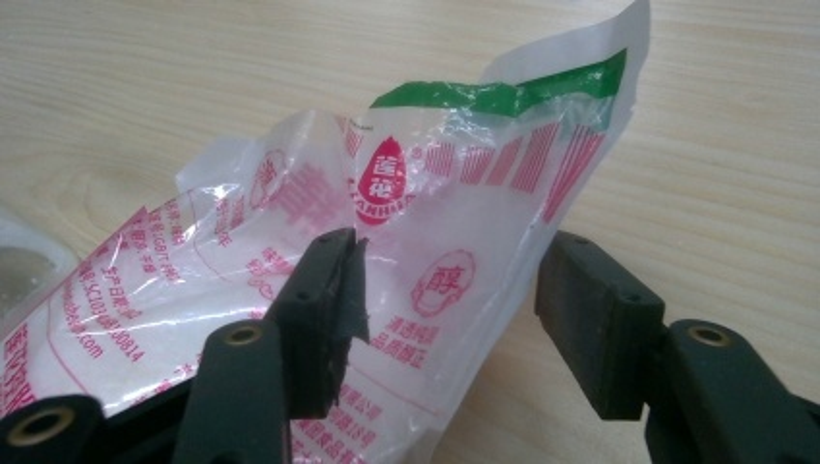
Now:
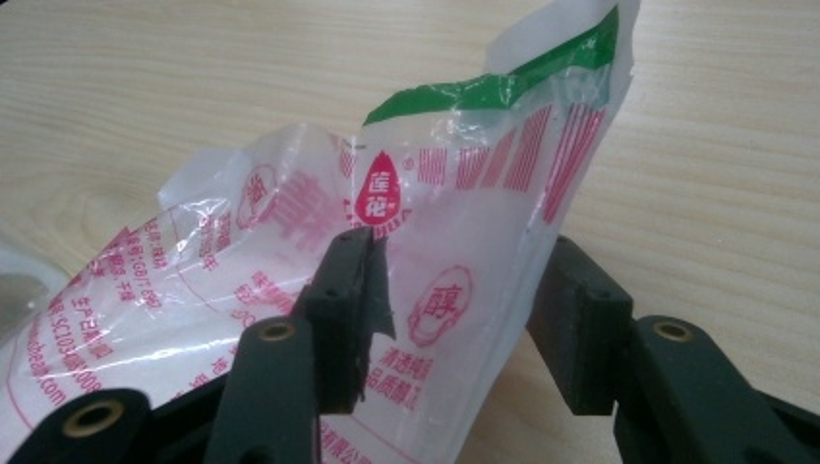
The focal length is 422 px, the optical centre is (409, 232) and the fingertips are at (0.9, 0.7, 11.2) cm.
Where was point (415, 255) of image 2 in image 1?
[418, 236]
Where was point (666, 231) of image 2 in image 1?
[637, 232]
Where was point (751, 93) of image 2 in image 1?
[714, 115]
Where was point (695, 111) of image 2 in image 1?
[665, 127]
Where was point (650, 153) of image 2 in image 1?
[626, 163]
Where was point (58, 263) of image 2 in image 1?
[64, 240]
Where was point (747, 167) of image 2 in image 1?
[707, 180]
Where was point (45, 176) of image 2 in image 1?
[45, 156]
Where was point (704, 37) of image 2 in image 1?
[676, 62]
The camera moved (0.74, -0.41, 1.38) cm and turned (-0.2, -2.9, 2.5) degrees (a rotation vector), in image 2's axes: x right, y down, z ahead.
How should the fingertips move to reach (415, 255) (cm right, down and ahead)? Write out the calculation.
Match in image 1: (418, 236)
Lens distortion: small
With the camera's turn undone = (418, 236) rotated by (0.2, 2.9, -2.5) degrees = (440, 234)
Parallax in x = 440 − 415 = 25 px
Pixels from centre = 440 − 409 = 31 px
Depth = (focal length × move right − pixels from centre × move ahead) / parallax = (422 × 0.74 − 31 × 1.38) / 25 = (312.28 − 42.78) / 25 = 269.5 / 25 = 10.8 cm
Right of the camera = (x − centre x) × depth / focal length = (415 − 409) × 10.8 / 422 = 0.2 cm
Down from the camera = (y − centre y) × depth / focal length = (255 − 232) × 10.8 / 422 = 0.6 cm
From the fingertips = (right, down, depth) − fingertips = (0.2, 0.6, 10.8) − (0.9, 0.7, 11.2) = (-0.7, -0.1, -0.4) cm
Between the fingers? yes
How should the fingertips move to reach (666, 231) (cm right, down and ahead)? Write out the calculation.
Match in image 1: (637, 232)
Lens distortion: small
With the camera's turn undone = (637, 232) rotated by (0.2, 2.9, -2.5) degrees = (665, 220)
Parallax in y = 220 − 231 = -11 px
Pixels from centre = 220 − 232 = -12 px
Depth = (focal length × move down − pixels from centre × move ahead) / parallax = (422 × (-0.41) − (-12) × 1.38) / (-11) = (-173.02 − (-16.56)) / (-11) = -156.46 / (-11) = 14.2 cm
Right of the camera = (x − centre x) × depth / focal length = (666 − 409) × 14.2 / 422 = 8.6 cm
Down from the camera = (y − centre y) × depth / focal length = (231 − 232) × 14.2 / 422 = 0.0 cm
From the fingertips = (right, down, depth) − fingertips = (8.6, 0.0, 14.2) − (0.9, 0.7, 11.2) = (7.7, -0.7, 3.0) cm
Between the fingers? no
